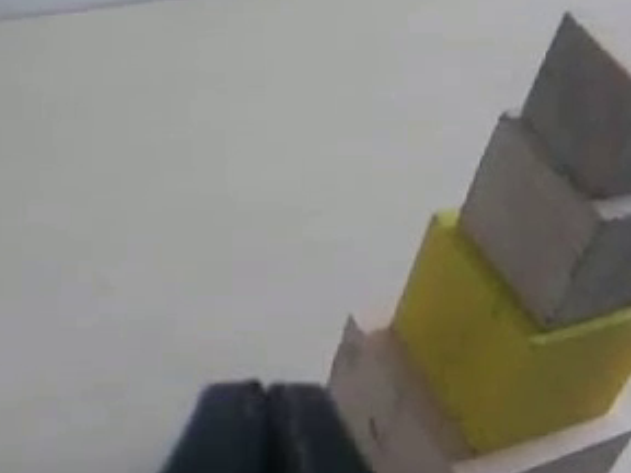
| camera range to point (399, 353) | 39.8 cm. |
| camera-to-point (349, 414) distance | 42.6 cm. |
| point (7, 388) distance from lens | 44.9 cm. |
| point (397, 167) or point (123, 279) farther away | Point (397, 167). |
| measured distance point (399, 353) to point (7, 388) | 16.8 cm. |
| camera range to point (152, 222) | 53.5 cm. |
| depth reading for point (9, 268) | 49.6 cm. |
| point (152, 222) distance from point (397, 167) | 14.8 cm. |
